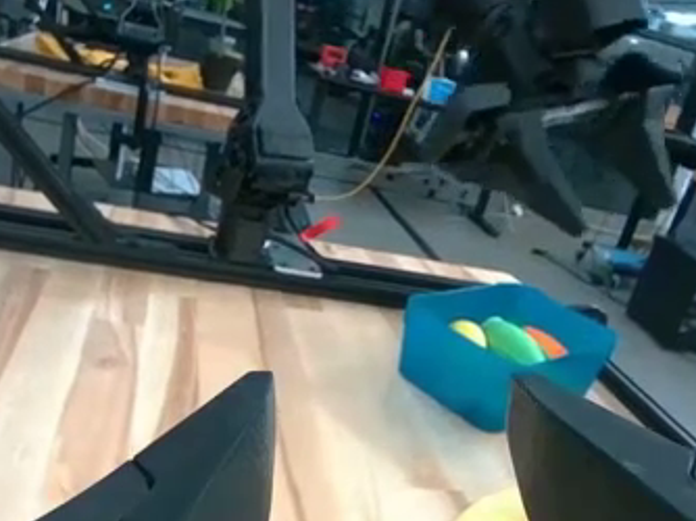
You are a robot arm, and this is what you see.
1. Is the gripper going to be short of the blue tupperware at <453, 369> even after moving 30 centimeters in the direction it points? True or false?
True.
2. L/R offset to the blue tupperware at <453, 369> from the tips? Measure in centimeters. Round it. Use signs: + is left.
-8
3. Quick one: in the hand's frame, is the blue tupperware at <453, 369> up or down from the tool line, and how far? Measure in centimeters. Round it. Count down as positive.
20
